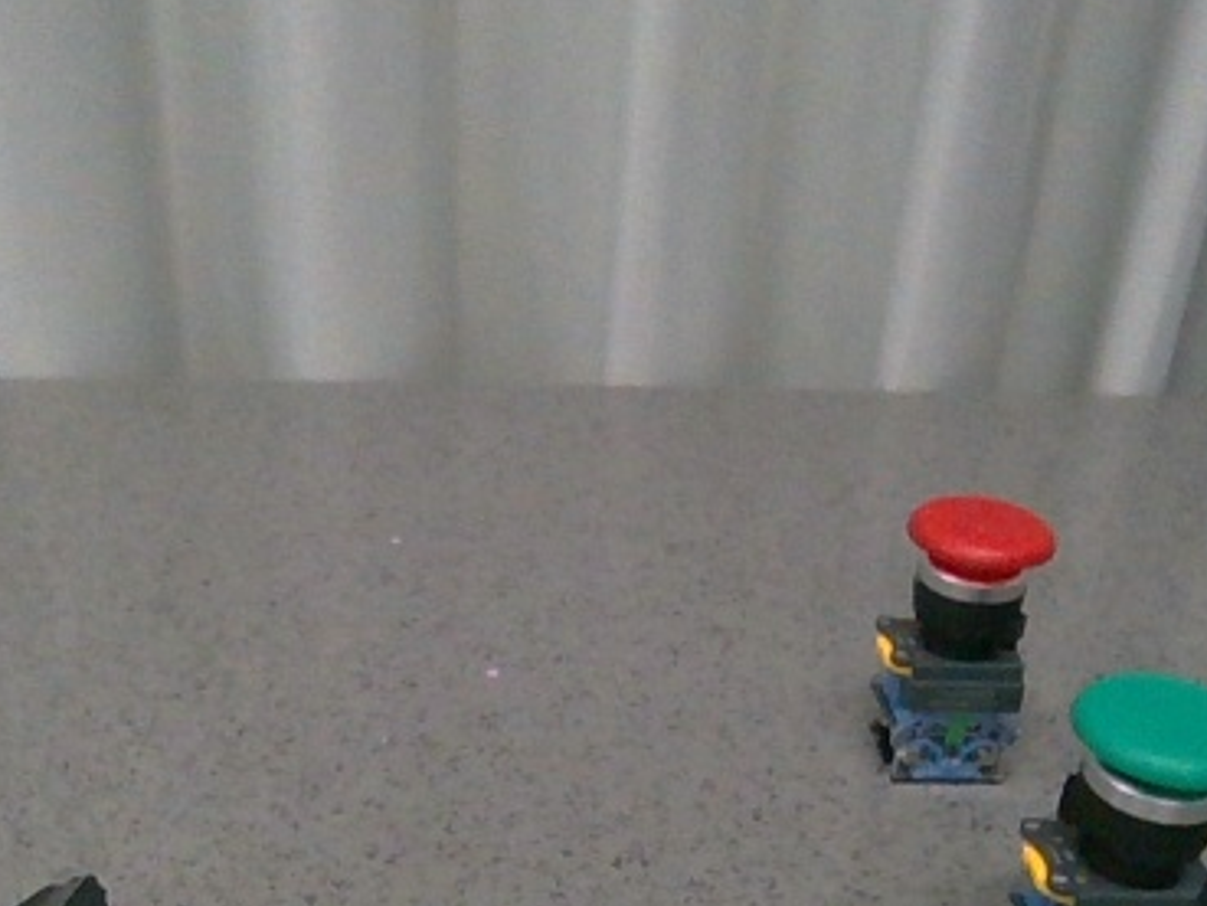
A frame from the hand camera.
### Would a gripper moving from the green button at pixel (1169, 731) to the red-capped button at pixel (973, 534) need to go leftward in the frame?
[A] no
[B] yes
B

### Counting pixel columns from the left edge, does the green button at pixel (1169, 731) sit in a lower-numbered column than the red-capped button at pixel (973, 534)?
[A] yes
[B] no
B

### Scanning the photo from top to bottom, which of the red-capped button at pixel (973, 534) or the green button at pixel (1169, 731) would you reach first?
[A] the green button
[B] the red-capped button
B

